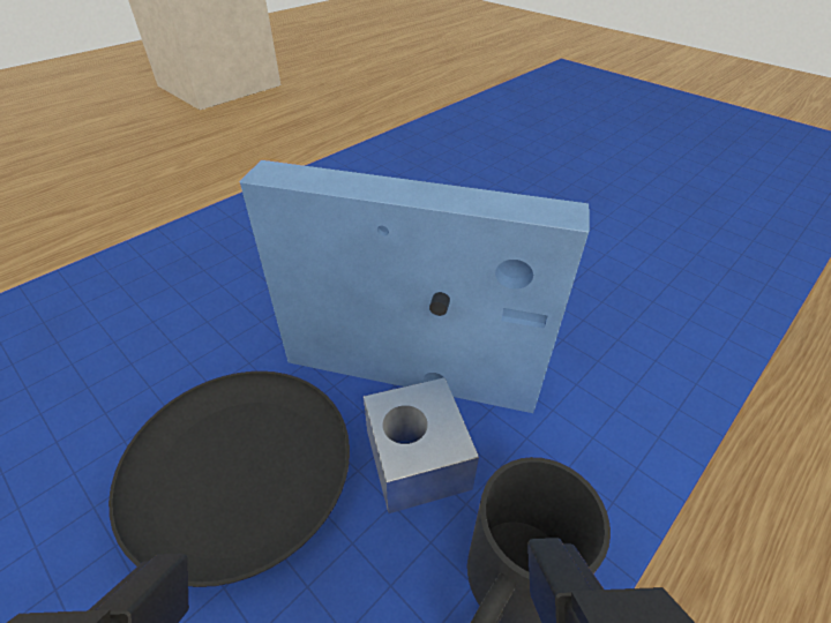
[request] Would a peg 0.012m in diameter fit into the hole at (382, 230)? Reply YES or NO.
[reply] NO.
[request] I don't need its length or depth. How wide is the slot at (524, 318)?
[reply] ~0.012m.
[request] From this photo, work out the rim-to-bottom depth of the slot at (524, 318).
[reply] ~0.005m.
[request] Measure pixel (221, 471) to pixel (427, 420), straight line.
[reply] ~0.160m.
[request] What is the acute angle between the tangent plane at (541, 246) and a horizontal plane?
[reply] ~90 deg.
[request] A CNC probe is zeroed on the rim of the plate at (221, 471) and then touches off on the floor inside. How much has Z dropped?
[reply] ~0.016m.
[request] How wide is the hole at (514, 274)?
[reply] ~0.024m.
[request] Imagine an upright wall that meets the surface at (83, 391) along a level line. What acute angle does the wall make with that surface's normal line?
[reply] ~0 deg.
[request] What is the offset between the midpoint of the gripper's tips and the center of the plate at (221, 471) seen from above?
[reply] ~0.169m.
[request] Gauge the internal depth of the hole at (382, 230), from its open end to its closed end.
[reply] ~0.004m.
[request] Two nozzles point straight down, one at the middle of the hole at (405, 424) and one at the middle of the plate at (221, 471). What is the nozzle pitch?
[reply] ~0.124m.
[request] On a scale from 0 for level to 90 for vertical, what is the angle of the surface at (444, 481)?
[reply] ~90 deg.
